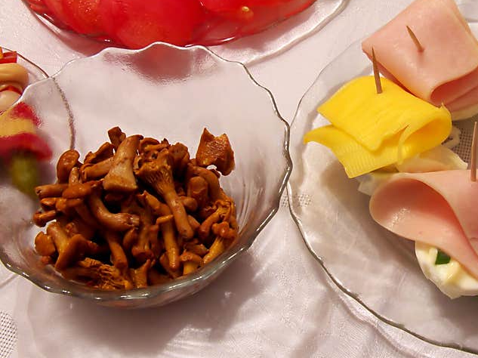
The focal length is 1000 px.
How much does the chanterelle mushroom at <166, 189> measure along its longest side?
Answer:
4.2 centimetres.
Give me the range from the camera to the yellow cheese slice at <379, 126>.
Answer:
50.5 centimetres.
